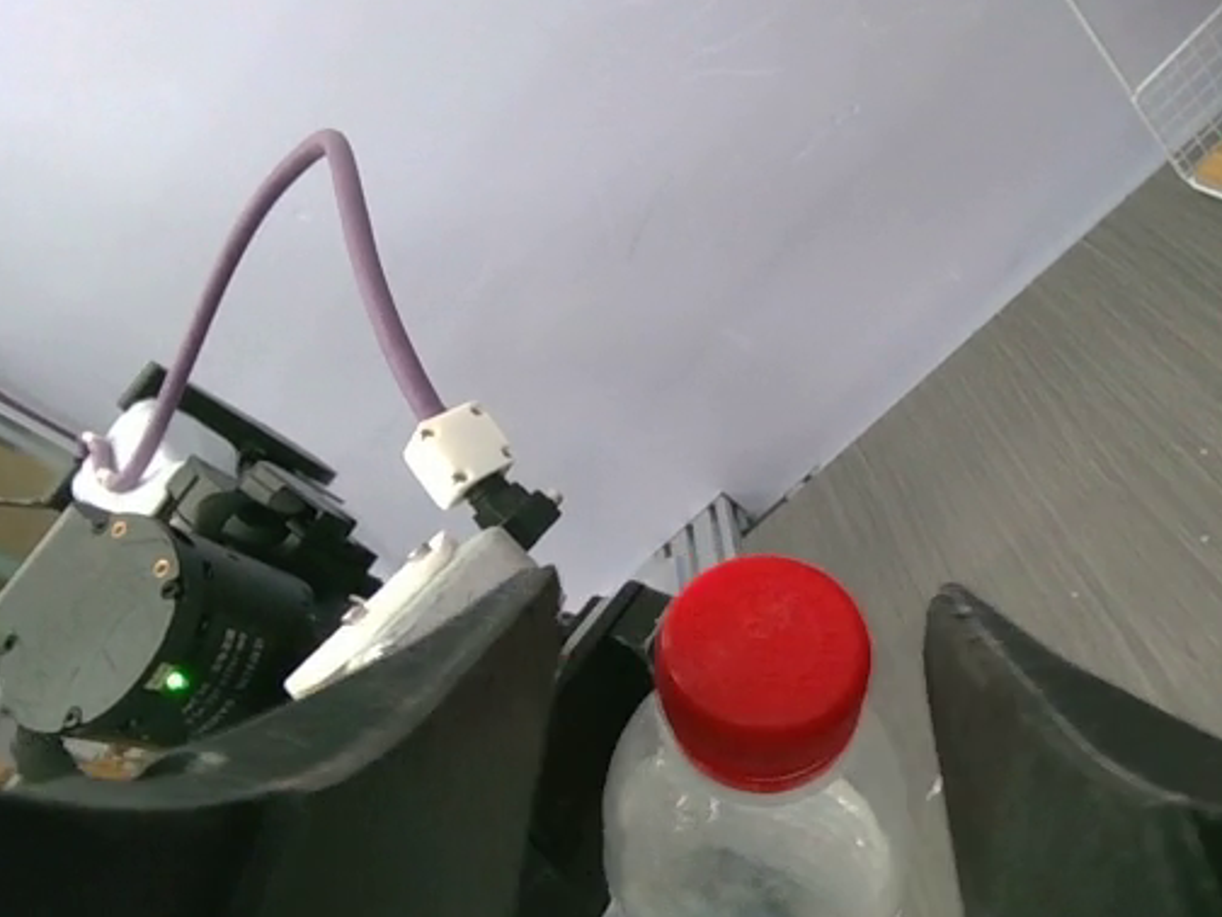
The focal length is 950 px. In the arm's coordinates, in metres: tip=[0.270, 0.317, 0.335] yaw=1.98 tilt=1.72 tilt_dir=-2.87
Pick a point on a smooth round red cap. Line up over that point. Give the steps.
Smooth round red cap: pixel (764, 639)
Where the gripper would land: (737, 593)
Gap right in the picture ≈ 0.007 m
Gap up in the picture ≈ -0.014 m
Picture right, in the arm's axes = (cos(yaw), sin(yaw)) = (cos(1.98), sin(1.98)) = (-0.398, 0.917)
Picture up, in the arm's axes = (-sin(yaw), cos(yaw)) = (-0.917, -0.398)
Move = gap right × picture right + gap up × picture up = 0.007 × (-0.398, 0.917) + (-0.014) × (-0.917, -0.398) = (0.010, 0.012) m
New position = tip + move = (0.270, 0.317) + (0.010, 0.012) = (0.280, 0.329) m
Length of the move = √(0.010² + 0.012²) = 0.016 m
Lined up already (within 0.02 m)? 0.016 < 0.02, so yes
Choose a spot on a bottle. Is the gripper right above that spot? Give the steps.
Bottle: pixel (755, 782)
Where the gripper would land: (737, 593)
Gap right in the picture ≈ -0.005 m
Gap up in the picture ≈ -0.027 m
Picture right, in the arm's axes = (cos(yaw), sin(yaw)) = (cos(1.98), sin(1.98)) = (-0.398, 0.917)
Picture up, in the arm's axes = (-sin(yaw), cos(yaw)) = (-0.917, -0.398)
Move = gap right × picture right + gap up × picture up = -0.005 × (-0.398, 0.917) + (-0.027) × (-0.917, -0.398) = (0.027, 0.006) m
New position = tip + move = (0.270, 0.317) + (0.027, 0.006) = (0.297, 0.323) m
Length of the move = √(0.027² + 0.006²) = 0.028 m
Lined up (within 0.02 m)? 0.028 ≥ 0.02, so no
